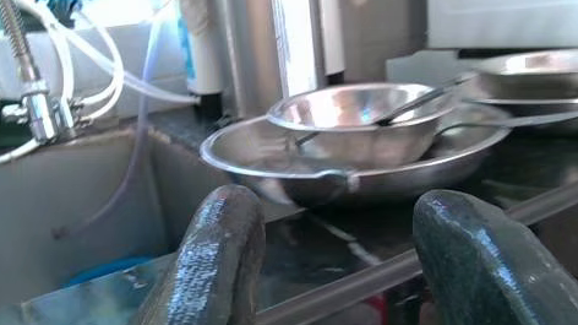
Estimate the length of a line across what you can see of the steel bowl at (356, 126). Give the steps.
True span ≈ 9.4 cm
Opposite edges: (281, 126), (436, 126)
Span in the image = 436 - 281 = 155 px
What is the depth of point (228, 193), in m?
0.096
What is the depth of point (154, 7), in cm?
65.6
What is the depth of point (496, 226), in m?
0.077
